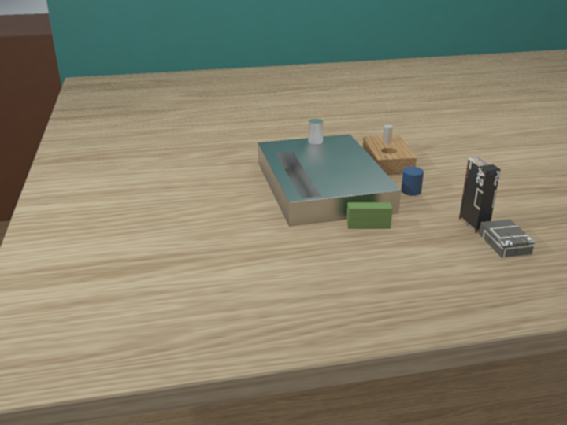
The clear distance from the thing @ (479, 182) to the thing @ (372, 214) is 93mm.
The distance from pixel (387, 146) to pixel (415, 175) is 119mm.
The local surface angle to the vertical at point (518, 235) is 90°.
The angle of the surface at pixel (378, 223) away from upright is 0°.
